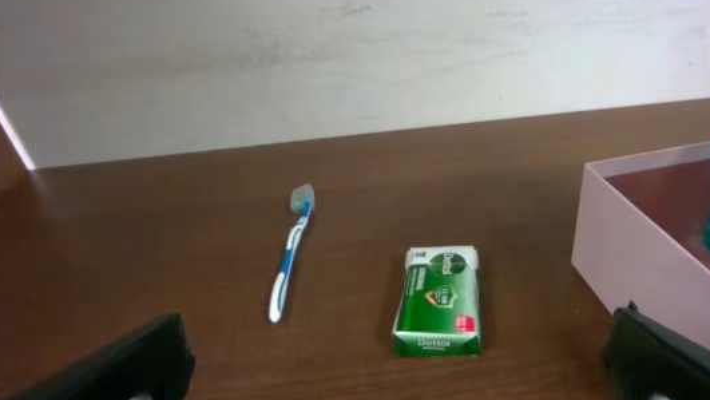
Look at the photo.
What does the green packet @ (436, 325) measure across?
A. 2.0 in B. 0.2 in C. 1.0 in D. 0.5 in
A
